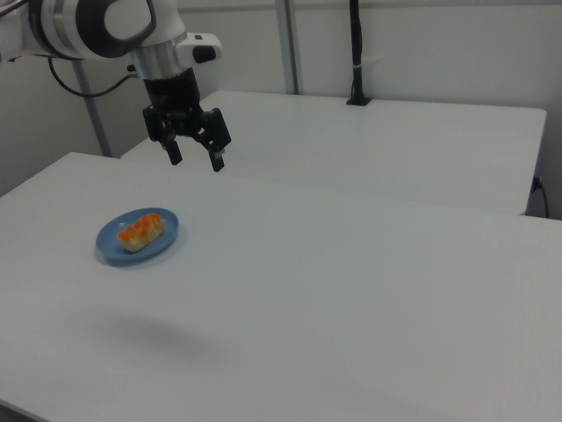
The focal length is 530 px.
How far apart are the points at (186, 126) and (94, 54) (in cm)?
19.0
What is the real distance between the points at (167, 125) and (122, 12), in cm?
21.6
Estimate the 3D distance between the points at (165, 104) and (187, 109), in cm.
3.5
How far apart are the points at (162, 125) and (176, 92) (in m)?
0.122
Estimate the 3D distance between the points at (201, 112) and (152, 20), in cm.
16.2
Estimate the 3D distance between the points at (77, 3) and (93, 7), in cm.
1.9
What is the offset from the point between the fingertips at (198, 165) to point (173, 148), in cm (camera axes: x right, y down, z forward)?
-4.2, -3.0, 0.5
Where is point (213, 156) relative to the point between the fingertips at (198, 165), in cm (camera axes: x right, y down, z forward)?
3.2, -1.1, -4.6
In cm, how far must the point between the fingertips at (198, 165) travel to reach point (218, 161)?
5.7
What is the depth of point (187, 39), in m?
0.766
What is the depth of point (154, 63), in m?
0.750
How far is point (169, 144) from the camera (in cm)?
89.1
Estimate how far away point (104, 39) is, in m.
0.652
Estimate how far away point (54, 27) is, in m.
0.664
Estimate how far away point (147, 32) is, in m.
0.702
